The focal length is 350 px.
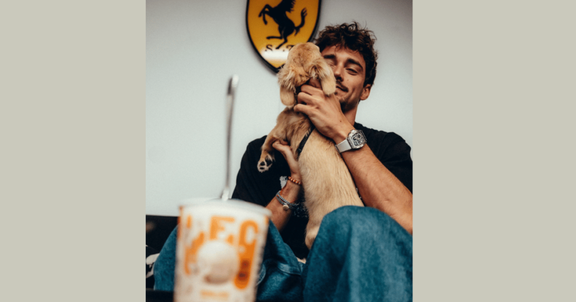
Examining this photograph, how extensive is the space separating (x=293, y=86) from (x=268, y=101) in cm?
12

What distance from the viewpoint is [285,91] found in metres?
1.13

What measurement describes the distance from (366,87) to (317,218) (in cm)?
51

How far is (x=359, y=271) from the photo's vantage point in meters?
0.62

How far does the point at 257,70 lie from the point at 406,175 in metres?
0.61

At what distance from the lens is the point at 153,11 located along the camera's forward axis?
1085 millimetres

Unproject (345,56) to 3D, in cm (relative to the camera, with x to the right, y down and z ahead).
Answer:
(20, -33, 124)

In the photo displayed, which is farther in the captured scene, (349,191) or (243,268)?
(349,191)

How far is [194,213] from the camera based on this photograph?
45cm

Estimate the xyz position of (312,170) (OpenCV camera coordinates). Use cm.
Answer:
(7, 6, 106)

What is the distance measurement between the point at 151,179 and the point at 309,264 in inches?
24.3

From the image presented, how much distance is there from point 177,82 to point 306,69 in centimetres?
42

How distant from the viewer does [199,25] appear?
3.74ft

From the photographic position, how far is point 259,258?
0.49 metres

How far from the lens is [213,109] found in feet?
3.84

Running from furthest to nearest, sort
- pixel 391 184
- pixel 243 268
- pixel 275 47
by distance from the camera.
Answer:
pixel 275 47
pixel 391 184
pixel 243 268

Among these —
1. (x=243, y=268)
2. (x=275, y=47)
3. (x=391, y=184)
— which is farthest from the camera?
(x=275, y=47)

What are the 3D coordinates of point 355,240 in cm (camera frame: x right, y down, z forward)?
(12, 16, 64)

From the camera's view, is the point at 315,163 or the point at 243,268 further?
the point at 315,163

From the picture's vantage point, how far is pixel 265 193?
124 centimetres

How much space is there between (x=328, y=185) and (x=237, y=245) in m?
0.59

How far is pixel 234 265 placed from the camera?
458mm
